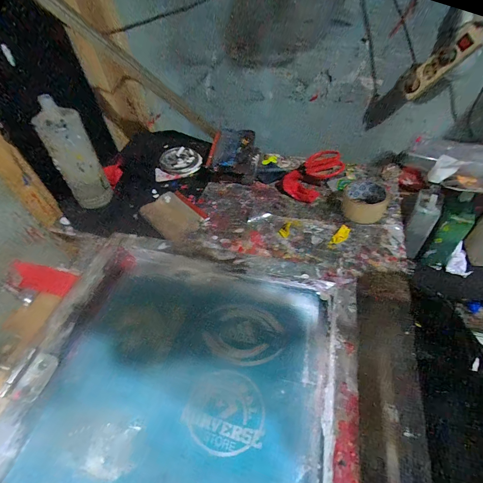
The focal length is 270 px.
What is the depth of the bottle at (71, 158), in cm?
58.4
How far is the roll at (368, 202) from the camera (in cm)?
58.6
